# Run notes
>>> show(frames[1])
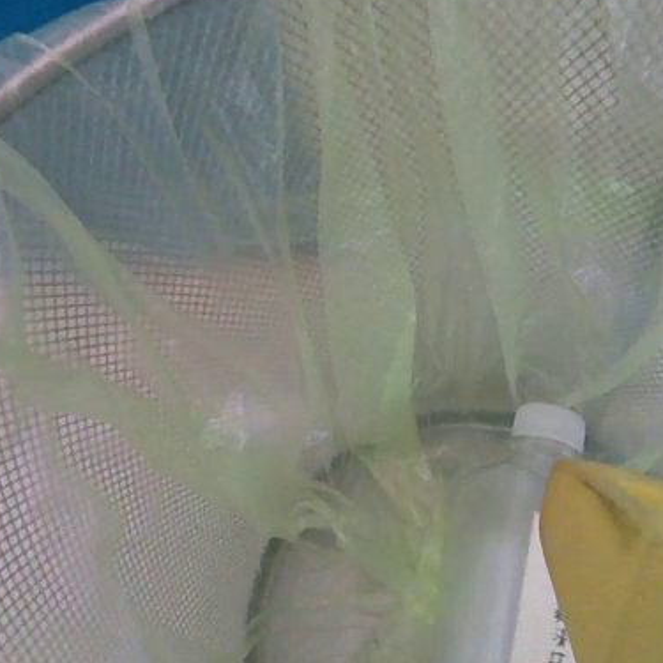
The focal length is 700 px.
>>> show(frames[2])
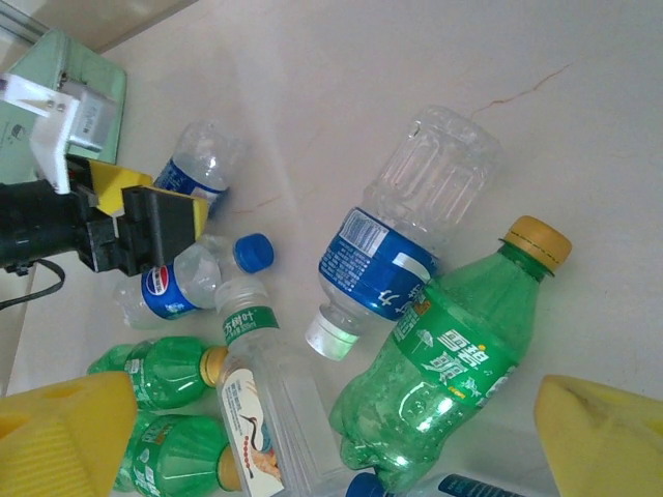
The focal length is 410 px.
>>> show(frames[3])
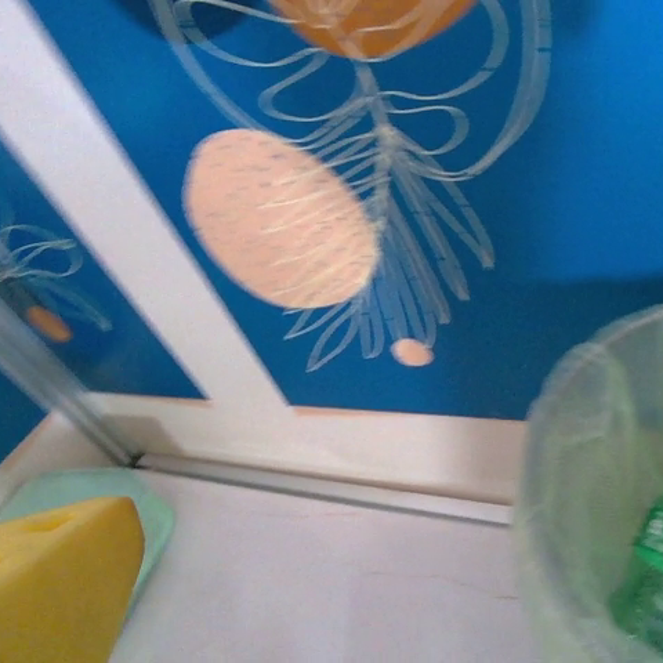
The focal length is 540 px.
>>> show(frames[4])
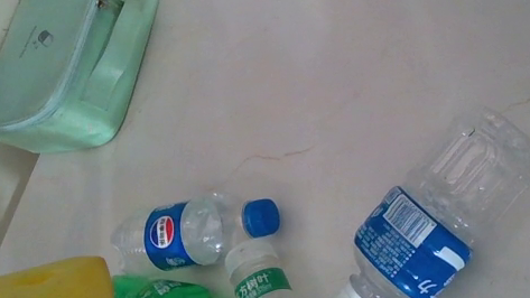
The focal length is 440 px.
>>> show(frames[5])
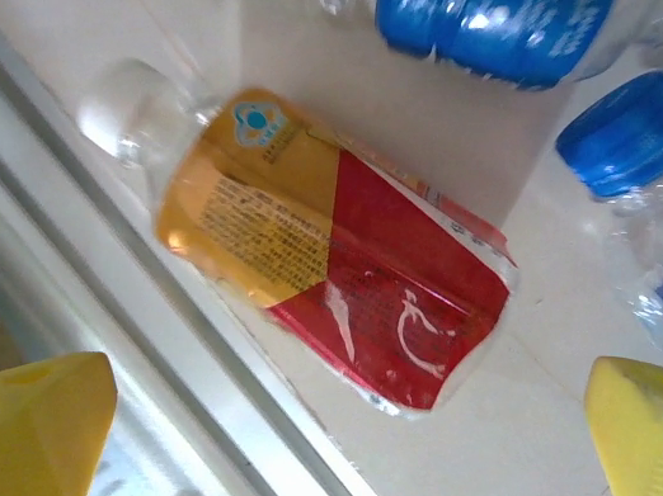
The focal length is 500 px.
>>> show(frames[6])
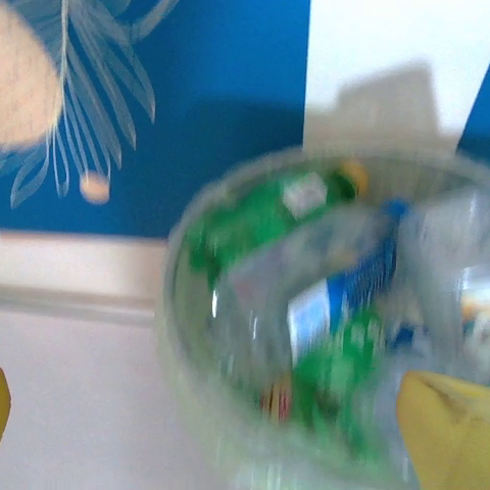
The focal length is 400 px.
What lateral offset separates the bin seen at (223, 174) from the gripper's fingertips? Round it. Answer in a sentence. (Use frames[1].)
Measured sideways from the fingers, the position of the bin seen at (223, 174) is 1 centimeter to the left.
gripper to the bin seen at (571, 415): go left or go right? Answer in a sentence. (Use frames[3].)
With respect to the fingers, the bin seen at (571, 415) is located on the right.
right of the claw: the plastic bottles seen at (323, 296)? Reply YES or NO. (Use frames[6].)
YES
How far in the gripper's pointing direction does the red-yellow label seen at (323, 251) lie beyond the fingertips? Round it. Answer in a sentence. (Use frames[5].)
In the gripper's forward direction, the gap from the tips to the red-yellow label seen at (323, 251) measures 4 centimeters.
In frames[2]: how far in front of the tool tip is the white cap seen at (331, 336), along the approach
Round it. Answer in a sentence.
The white cap seen at (331, 336) lies ahead of the gripper tips, along the gripper axis, by 13 centimeters.
